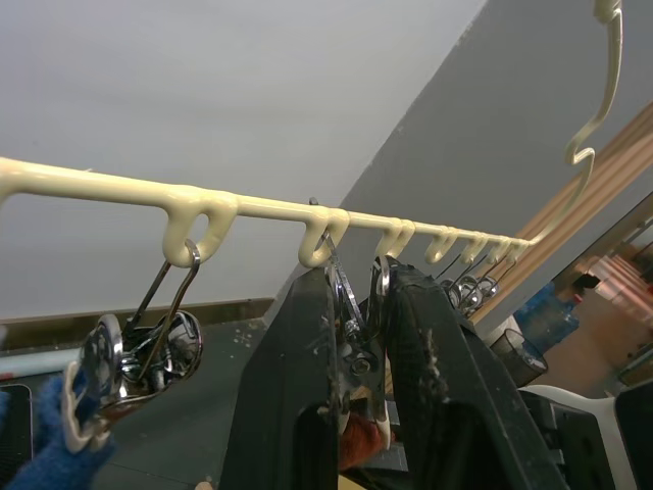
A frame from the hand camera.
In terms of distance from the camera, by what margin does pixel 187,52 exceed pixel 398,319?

55.5 cm

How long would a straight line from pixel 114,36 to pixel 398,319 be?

66.0 cm

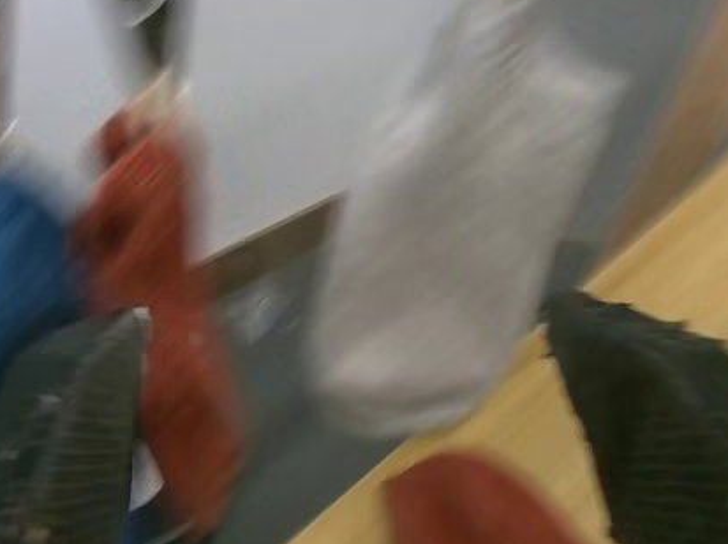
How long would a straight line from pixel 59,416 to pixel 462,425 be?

25.4 cm

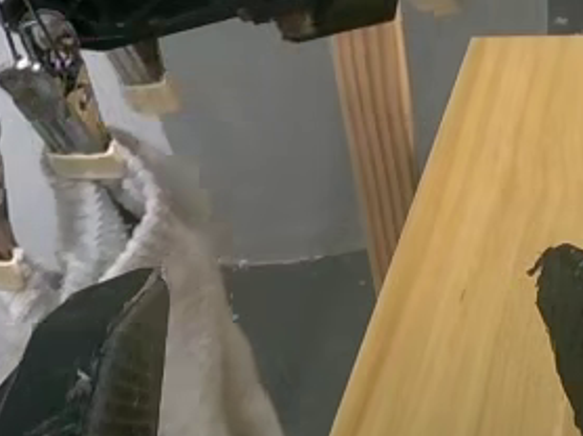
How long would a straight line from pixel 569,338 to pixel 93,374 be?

5.4 cm

